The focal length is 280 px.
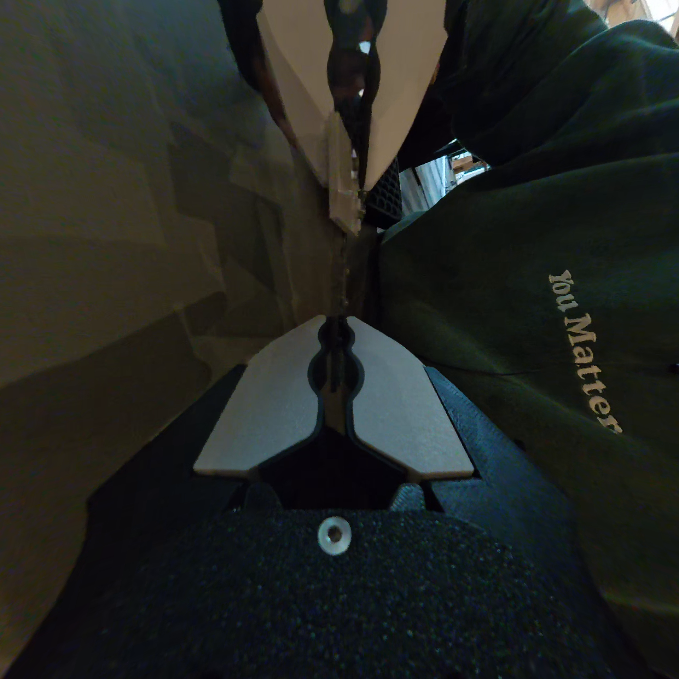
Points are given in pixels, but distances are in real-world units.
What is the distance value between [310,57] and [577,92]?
0.963ft

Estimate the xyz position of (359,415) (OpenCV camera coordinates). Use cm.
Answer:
(0.5, 2.1, 7.7)

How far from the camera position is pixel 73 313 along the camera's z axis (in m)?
0.106

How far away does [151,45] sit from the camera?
0.137 meters

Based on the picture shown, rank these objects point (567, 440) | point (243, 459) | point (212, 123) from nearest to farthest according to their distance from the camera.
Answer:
point (243, 459) < point (212, 123) < point (567, 440)

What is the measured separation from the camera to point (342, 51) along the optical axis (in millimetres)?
143

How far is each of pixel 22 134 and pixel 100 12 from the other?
0.072m

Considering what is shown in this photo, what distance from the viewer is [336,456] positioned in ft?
0.711

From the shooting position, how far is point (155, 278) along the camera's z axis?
131 millimetres

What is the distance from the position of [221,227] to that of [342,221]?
0.090 meters

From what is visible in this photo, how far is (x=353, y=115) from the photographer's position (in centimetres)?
27.7

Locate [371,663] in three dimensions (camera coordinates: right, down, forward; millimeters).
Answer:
(4, 42, 37)

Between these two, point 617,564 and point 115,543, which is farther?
point 617,564

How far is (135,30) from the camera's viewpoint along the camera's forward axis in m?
0.132

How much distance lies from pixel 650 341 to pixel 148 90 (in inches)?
12.70

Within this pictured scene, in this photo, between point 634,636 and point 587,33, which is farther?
point 587,33

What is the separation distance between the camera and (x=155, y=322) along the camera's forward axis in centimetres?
13.0

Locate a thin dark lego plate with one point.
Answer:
(341,279)
